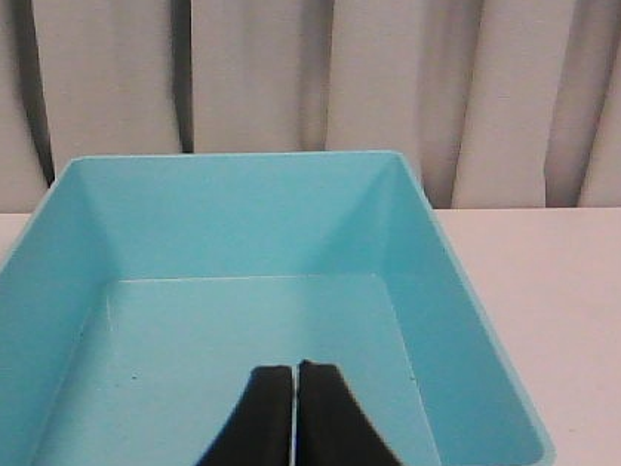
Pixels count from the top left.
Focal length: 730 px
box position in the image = <209, 166>
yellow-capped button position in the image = yellow-capped button not found
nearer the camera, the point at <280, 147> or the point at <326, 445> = the point at <326, 445>
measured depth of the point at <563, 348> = 51 cm
